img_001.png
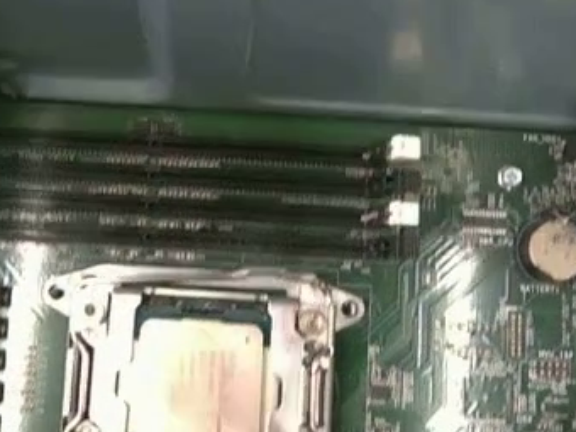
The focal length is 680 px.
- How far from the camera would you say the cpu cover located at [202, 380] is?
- 20.1 centimeters
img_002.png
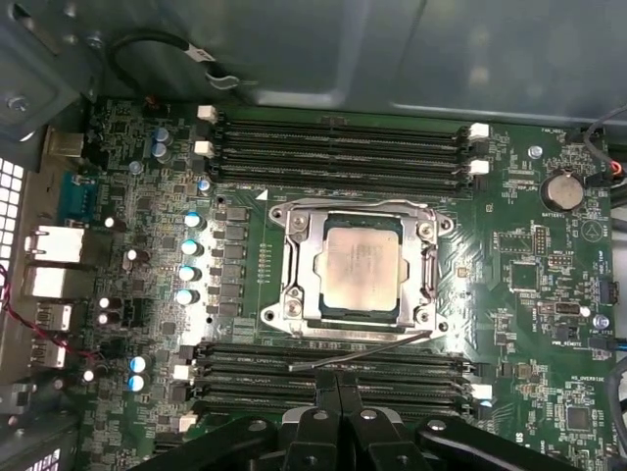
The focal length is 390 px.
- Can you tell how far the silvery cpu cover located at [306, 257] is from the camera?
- 20.7 centimeters
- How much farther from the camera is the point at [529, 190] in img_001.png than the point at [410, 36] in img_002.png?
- 7.2 centimeters
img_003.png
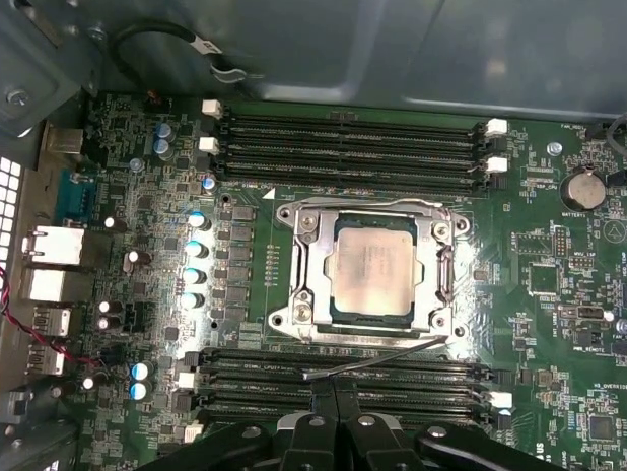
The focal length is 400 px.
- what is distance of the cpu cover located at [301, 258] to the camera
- 20.6 centimeters
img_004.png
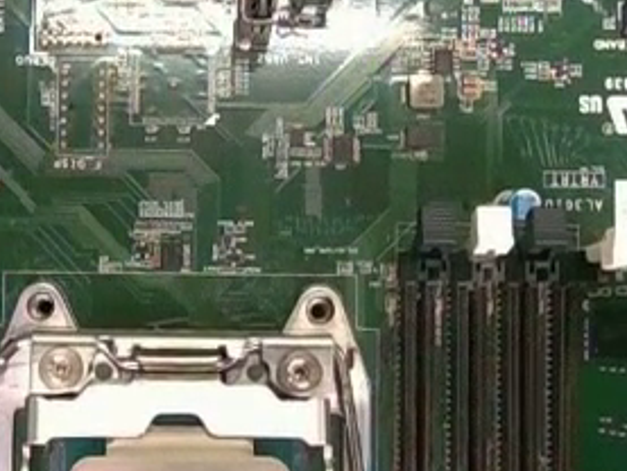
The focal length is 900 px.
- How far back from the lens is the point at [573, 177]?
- 19.3 centimeters
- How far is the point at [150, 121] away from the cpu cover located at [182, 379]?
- 5.3 centimeters
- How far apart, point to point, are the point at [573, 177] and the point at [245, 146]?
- 6.7 centimeters
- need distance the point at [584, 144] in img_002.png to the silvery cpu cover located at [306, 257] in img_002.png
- 17.6 centimeters
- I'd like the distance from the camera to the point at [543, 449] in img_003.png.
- 20.1 centimeters
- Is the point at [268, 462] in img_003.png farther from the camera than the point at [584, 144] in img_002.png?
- no
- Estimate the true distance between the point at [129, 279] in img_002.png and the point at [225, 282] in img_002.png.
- 5.3 centimeters
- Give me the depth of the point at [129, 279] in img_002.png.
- 21.0 centimeters
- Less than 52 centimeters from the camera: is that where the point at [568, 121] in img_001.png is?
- yes
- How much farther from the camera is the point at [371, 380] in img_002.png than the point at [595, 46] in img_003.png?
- 3.8 centimeters
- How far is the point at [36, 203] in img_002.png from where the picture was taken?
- 18.7 centimeters
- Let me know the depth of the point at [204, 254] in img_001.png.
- 21.5 centimeters
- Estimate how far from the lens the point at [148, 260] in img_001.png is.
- 21.3 centimeters
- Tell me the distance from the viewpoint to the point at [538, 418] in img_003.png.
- 20.3 centimeters
